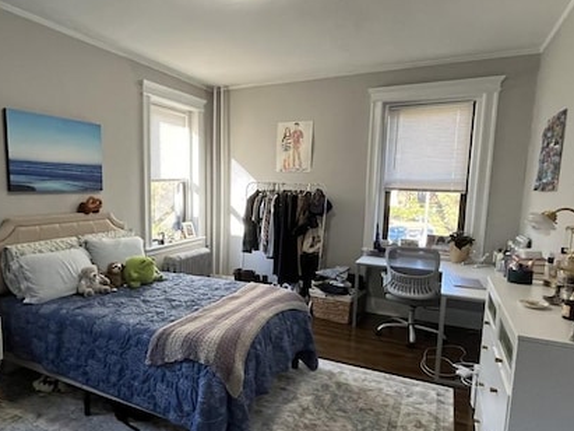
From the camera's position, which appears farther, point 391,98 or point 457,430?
point 391,98

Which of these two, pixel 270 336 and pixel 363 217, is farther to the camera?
pixel 363 217

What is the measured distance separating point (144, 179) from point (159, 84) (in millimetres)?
1027

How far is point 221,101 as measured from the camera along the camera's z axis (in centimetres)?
512

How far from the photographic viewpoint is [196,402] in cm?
196

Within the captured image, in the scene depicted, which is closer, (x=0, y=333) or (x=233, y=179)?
(x=0, y=333)

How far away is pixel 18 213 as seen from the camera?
9.11 ft

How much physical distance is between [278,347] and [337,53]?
9.09 ft

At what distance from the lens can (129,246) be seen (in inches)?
130

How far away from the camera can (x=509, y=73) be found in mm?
4142

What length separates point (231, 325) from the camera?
7.32 feet

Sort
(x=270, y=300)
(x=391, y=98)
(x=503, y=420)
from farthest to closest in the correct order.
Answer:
(x=391, y=98) → (x=270, y=300) → (x=503, y=420)

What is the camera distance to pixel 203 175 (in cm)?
502

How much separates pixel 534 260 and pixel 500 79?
7.61ft

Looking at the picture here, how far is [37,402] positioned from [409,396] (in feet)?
8.19

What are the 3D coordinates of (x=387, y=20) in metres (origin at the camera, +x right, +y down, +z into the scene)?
(0.70, -1.42, 3.20)

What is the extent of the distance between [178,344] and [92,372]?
67 cm

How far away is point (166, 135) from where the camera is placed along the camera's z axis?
4.50 m

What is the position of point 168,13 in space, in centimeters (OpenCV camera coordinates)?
(-87, -144, 288)

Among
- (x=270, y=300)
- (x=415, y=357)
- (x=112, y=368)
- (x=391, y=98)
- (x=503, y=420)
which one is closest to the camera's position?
(x=503, y=420)

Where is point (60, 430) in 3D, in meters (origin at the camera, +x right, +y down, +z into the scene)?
(-1.31, 1.24, 2.09)

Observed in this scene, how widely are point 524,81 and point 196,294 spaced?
3.52 meters

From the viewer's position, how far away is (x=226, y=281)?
328 cm
